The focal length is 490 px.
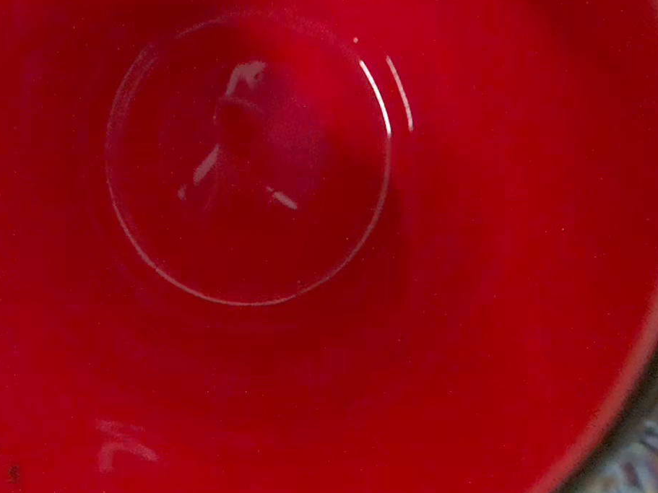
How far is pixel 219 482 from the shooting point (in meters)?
0.069

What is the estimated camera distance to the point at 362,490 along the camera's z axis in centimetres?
6.6

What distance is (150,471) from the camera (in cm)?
6.6

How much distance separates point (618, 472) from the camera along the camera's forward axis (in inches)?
4.10

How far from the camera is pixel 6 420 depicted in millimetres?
54
